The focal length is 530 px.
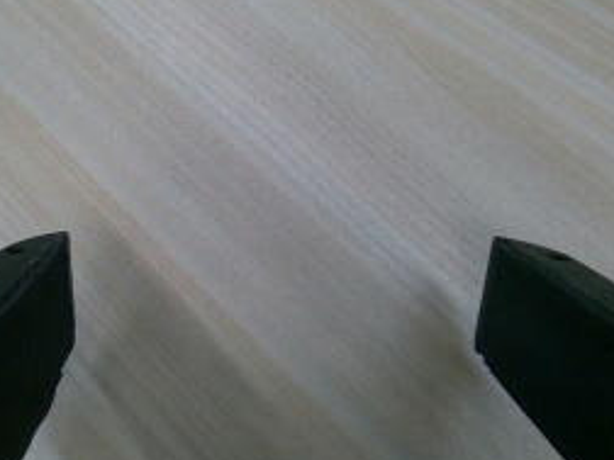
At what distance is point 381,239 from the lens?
0.392ft

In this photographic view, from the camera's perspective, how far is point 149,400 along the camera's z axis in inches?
4.11

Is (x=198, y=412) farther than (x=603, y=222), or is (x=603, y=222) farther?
(x=603, y=222)

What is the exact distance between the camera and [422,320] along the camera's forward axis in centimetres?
11.6

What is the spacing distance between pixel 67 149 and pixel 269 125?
0.155 feet

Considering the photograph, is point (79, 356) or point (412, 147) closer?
point (79, 356)

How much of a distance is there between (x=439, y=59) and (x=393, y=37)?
0.48 inches

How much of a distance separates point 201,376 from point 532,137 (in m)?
0.09

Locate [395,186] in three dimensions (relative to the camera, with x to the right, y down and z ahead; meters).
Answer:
(0.019, -0.010, 0.123)

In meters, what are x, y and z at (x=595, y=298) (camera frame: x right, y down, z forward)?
(0.038, 0.009, 0.077)

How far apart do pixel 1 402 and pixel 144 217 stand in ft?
0.19

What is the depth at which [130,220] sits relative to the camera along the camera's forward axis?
0.371 feet

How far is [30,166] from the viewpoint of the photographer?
0.371 ft

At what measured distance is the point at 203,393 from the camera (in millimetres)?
106

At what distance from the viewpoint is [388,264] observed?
0.12m

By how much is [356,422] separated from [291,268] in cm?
3.3

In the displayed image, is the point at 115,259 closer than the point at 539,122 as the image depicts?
Yes

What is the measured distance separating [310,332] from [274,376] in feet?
0.04

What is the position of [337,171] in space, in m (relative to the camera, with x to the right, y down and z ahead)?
(0.006, -0.013, 0.122)

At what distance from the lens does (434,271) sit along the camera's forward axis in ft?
0.39

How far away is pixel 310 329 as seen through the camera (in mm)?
112
